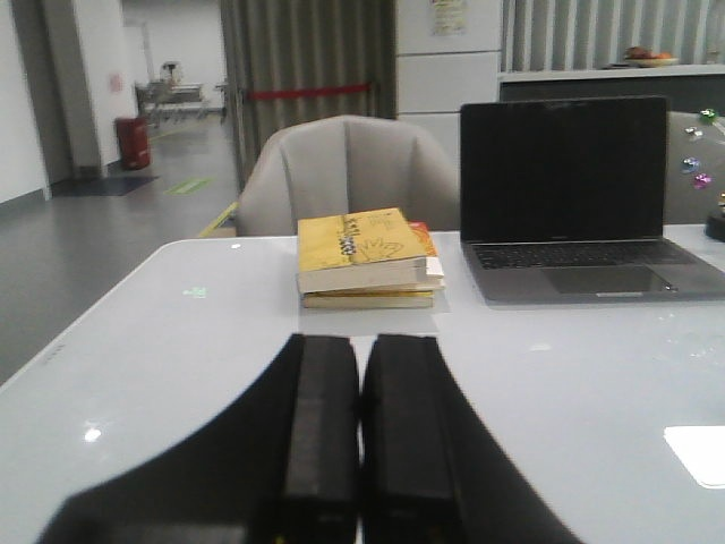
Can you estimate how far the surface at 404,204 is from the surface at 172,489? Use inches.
45.8 in
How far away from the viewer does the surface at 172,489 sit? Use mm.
64 mm
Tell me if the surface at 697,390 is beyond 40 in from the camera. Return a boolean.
False
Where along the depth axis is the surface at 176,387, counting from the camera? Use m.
0.506 m
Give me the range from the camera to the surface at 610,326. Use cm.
58.4 cm
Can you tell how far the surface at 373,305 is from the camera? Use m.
0.642 m
